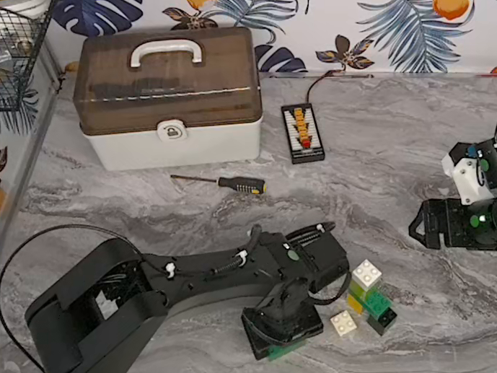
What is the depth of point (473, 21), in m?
1.148
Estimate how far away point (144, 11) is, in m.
1.143
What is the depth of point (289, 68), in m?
1.256
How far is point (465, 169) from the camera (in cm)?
75.3
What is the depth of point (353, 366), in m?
0.842
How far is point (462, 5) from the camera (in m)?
1.128
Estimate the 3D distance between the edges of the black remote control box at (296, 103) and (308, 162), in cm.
14.1
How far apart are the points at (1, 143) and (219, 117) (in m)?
0.449
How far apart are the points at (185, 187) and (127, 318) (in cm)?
59.4
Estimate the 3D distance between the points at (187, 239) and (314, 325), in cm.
31.0
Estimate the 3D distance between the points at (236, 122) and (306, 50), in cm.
33.4
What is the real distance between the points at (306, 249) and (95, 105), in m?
0.475
